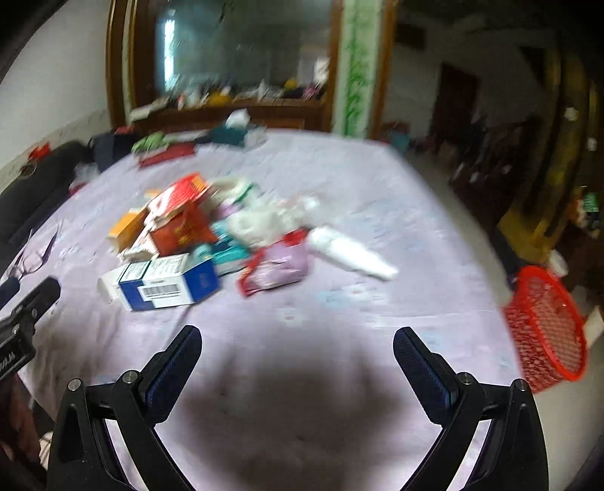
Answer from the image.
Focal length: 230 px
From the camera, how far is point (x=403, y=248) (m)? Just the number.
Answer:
0.275
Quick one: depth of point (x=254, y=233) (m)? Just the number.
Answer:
0.218
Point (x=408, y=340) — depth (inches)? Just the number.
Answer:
3.6
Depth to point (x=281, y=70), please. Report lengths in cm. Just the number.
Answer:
93.0
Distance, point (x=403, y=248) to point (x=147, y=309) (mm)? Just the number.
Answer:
300
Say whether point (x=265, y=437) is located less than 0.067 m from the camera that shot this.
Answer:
No
